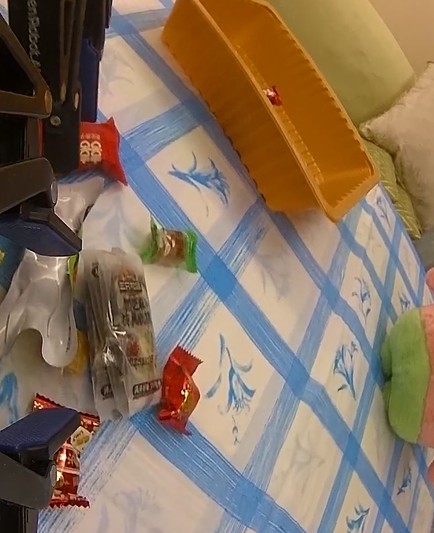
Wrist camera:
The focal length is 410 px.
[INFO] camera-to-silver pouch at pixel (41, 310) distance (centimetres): 17.3
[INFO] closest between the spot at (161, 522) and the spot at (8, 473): spot at (8, 473)
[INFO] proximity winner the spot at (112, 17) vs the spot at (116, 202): spot at (116, 202)
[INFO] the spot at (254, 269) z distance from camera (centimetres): 34.0
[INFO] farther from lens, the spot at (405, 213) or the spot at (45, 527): spot at (405, 213)
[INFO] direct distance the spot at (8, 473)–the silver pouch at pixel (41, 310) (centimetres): 11.7
